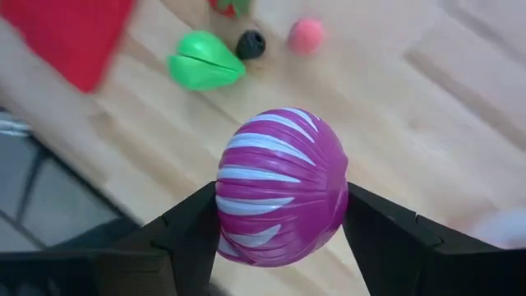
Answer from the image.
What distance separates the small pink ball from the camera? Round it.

roughly 20 centimeters

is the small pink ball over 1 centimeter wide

yes

